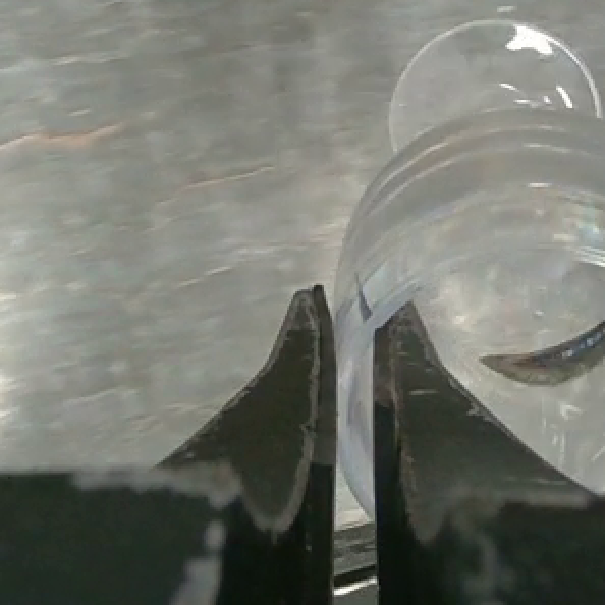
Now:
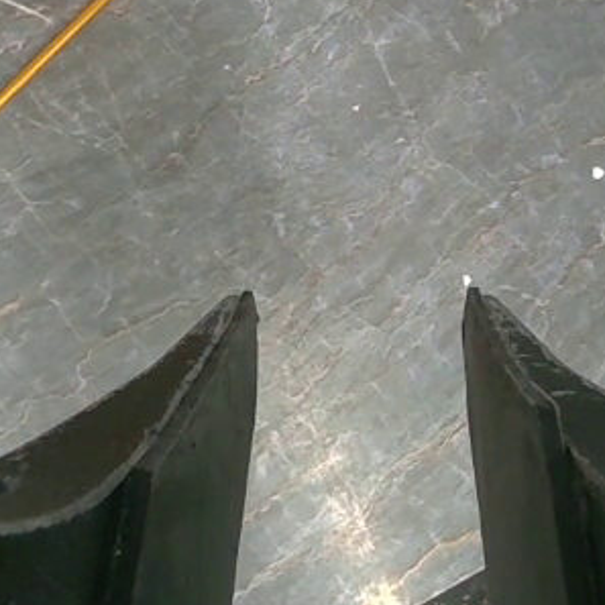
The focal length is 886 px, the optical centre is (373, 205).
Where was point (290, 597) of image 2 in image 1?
hidden
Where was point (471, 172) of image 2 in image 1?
[603, 107]
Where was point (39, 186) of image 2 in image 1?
[160, 14]
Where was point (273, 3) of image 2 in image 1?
out of view
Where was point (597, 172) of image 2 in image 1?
out of view
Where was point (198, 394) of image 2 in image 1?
on the gripper
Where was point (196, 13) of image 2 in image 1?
out of view
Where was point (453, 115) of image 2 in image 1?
[603, 41]
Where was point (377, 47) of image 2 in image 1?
out of view
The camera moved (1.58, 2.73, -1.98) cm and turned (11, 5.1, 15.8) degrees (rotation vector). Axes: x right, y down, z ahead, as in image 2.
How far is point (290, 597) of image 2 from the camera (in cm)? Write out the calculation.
Match in image 1: hidden, so can't triangulate
Depth by eye ≈ 36.5 cm
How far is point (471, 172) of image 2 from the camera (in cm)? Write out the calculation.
Match in image 1: (603, 107)
Lens distortion: small
Corrected for the turn = (603, 107) rotated by (-11, -5.1, -15.8) degrees = (508, 229)
Parallax in y = 229 − 172 = 57 px
Pixels from centre = 229 − 205 = 24 px
Depth = (focal length × move down − pixels from centre × move ahead) ÷ parallax = (886 × 2.73 − 24 × (-1.98)) ÷ 57 = (2418.78 − (-47.52)) ÷ 57 = 2466.3 ÷ 57 = 43.3 cm
